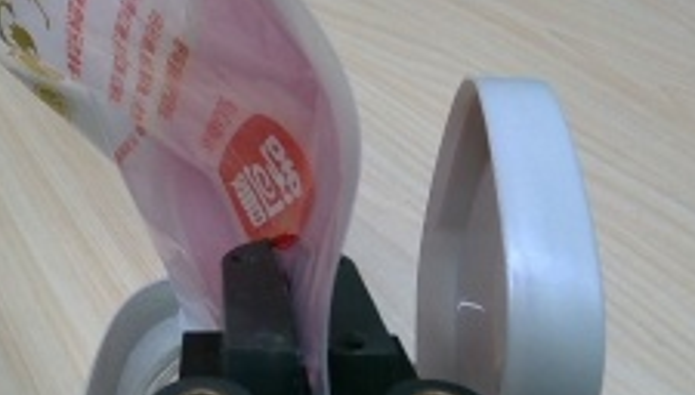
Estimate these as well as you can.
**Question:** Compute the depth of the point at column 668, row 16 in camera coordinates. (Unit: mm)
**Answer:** About 438 mm

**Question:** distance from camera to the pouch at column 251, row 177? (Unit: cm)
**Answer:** About 12.1 cm

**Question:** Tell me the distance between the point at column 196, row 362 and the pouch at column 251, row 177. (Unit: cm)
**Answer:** About 4.1 cm

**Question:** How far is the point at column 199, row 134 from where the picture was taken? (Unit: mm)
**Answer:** About 130 mm

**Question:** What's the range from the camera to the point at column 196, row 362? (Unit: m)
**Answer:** About 0.089 m

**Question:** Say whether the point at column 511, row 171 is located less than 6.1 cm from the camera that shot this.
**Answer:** No

